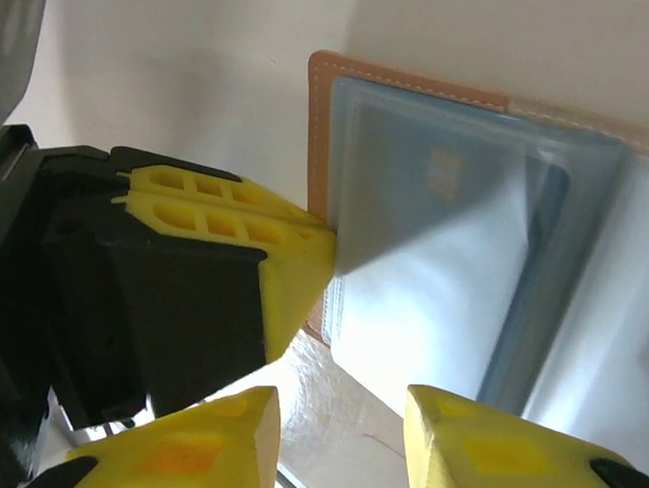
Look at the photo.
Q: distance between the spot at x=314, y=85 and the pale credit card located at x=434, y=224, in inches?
2.3 inches

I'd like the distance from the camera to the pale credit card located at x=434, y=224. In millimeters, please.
116 millimeters

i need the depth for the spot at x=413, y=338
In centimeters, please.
13.5 centimeters

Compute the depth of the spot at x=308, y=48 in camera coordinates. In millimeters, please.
139 millimeters

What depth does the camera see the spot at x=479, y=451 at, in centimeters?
6.9 centimeters

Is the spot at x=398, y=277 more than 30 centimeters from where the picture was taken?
No

